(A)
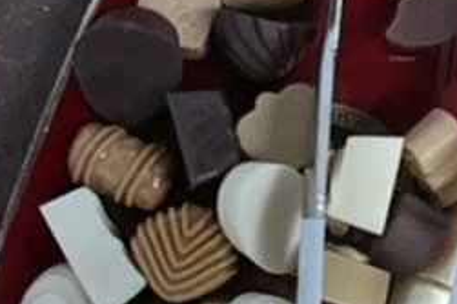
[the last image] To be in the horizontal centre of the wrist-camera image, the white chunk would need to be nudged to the right.
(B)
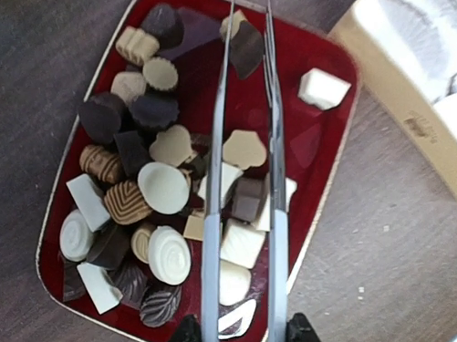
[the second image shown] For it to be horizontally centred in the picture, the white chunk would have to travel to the left.
